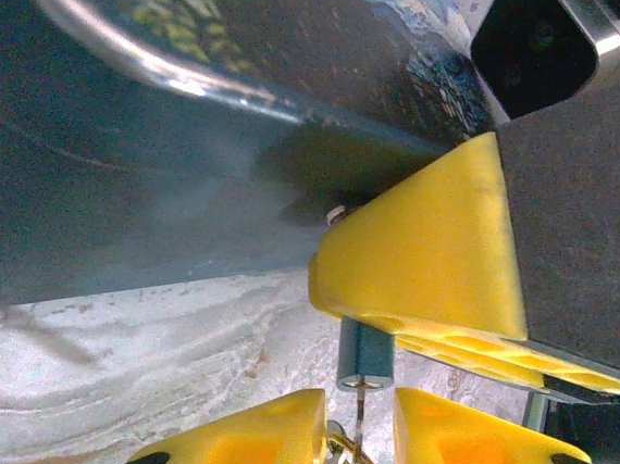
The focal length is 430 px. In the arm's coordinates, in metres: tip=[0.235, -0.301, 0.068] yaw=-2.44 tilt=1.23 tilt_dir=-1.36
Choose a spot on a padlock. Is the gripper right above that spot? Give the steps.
Padlock: pixel (364, 354)
Where the gripper would land: (359, 412)
Offset right in the picture ≈ -0.006 m
Offset up in the picture ≈ 0.009 m
Picture right, in the arm's axes = (cos(yaw), sin(yaw)) = (cos(-2.44), sin(-2.44)) = (-0.764, -0.645)
Picture up, in the arm's axes = (-sin(yaw), cos(yaw)) = (0.645, -0.764)
Move = offset right * picture right + offset up * picture up = -0.006 * (-0.764, -0.645) + 0.009 * (0.645, -0.764) = (0.010, -0.003) m
Target = tip + move = (0.235, -0.301) + (0.010, -0.003) = (0.245, -0.304) m
Distance to move = sqrt(0.010^2 + (-0.003)^2) = 0.010 m
Lined up (within 0.02 m)? 0.010 < 0.02, so yes
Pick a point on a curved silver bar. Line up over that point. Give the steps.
Curved silver bar: pixel (141, 58)
Where the gripper would land: (359, 412)
Offset right in the picture ≈ -0.070 m
Offset up in the picture ≈ 0.021 m
Picture right, in the arm's axes = (cos(yaw), sin(yaw)) = (cos(-2.44), sin(-2.44)) = (-0.764, -0.645)
Picture up, in the arm's axes = (-sin(yaw), cos(yaw)) = (0.645, -0.764)
Move = offset right * picture right + offset up * picture up = -0.070 * (-0.764, -0.645) + 0.021 * (0.645, -0.764) = (0.067, 0.029) m
Target = tip + move = (0.235, -0.301) + (0.067, 0.029) = (0.302, -0.272) m
Distance to move = sqrt(0.067^2 + 0.029^2) = 0.073 m
Already lined up (within 0.02 m)? 0.073 >= 0.02, so no
